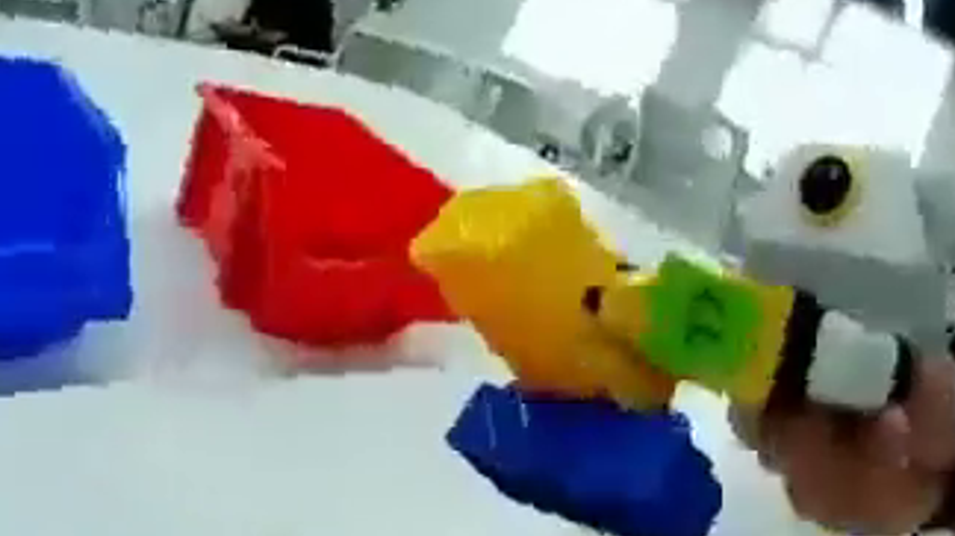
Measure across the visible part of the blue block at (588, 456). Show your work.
True size ≈ 2.5 cm
Opposite edges: (567, 516), (607, 402)
Apparent size = √((607 - 567)² + (516 - 402)²) = 121 px
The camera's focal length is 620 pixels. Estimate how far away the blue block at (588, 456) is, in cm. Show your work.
Distance from the camera = focal length · true size / apparent size = 620 · 2.5 / 121 = 12.8 cm
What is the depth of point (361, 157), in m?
0.362
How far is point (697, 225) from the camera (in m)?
1.658
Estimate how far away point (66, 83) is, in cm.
22.8
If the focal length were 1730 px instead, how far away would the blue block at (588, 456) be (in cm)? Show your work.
Distance from the camera = focal length · true size / apparent size = 1730 · 2.5 / 121 = 35.7 cm
